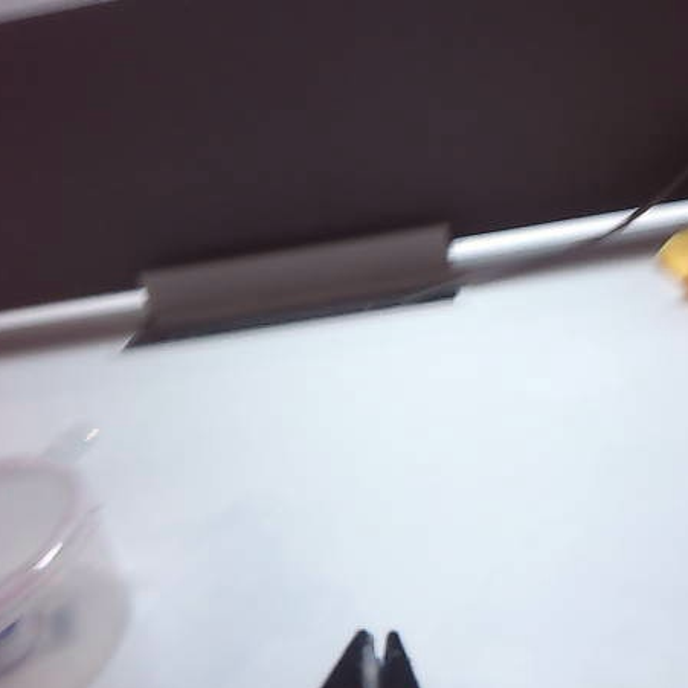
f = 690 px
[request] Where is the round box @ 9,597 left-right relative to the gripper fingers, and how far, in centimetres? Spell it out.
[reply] Nineteen centimetres left
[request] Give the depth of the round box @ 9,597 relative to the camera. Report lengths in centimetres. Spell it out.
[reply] Thirty-two centimetres
